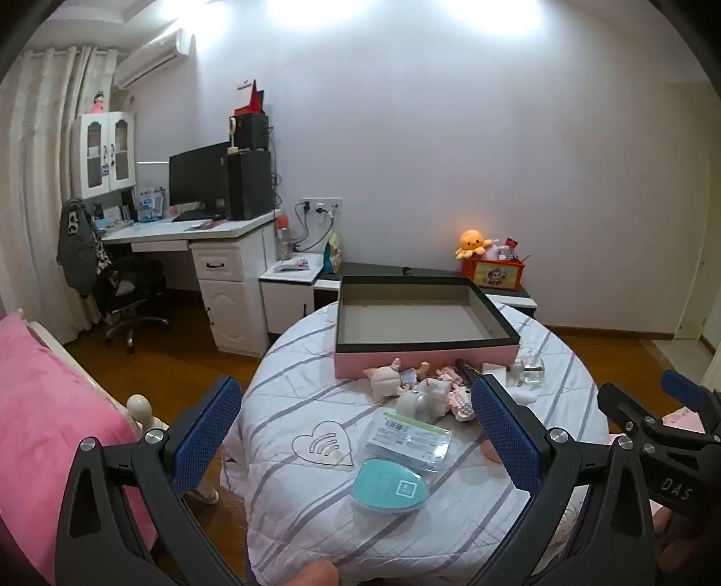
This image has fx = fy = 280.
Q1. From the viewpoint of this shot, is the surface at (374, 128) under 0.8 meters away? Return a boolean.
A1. False

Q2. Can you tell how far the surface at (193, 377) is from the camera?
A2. 1.29 meters

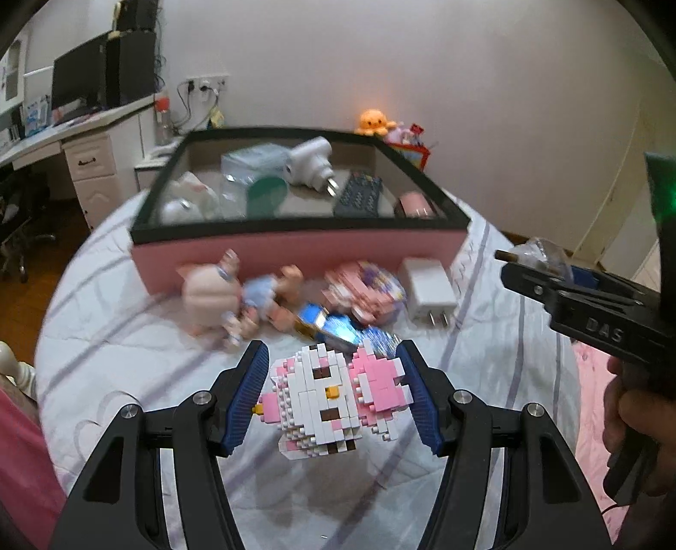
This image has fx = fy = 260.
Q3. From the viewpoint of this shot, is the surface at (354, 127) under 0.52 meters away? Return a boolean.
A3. False

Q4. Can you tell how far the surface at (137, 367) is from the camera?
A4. 0.12 meters

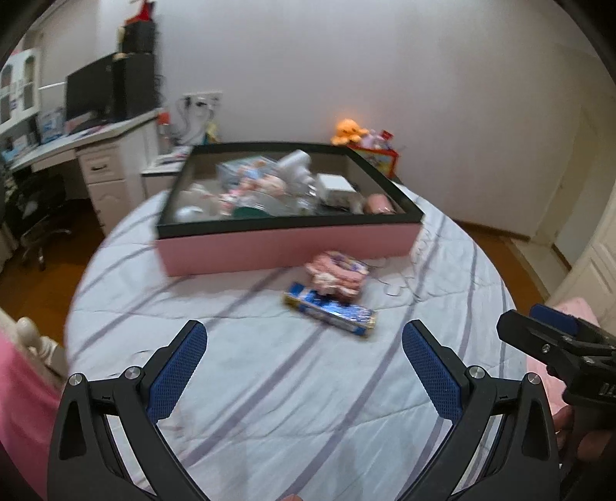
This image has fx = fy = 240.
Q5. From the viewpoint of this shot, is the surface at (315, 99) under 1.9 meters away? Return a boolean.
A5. True

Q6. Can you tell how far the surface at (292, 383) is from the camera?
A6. 0.15 meters

